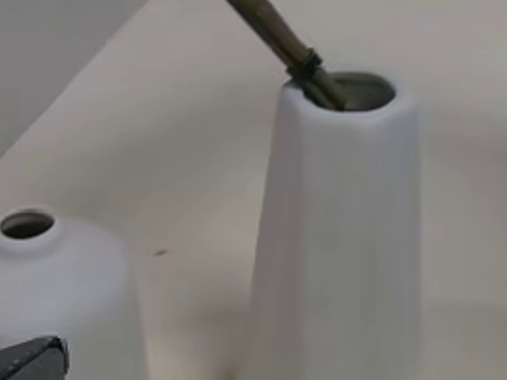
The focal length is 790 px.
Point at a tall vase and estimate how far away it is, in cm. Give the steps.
Position in the image: (331, 361)
Edge pixels: (257, 251), (421, 275)
Span in the image = √((421 − 257)² + (275 − 251)²) = 166 px
Physical span ≈ 5.9 cm
Depth = focal length × physical span / span in the image = 790 × 5.9 / 166 = 28.1 cm
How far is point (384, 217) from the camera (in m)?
0.26
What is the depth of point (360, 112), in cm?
24.8
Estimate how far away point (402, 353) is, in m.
0.29
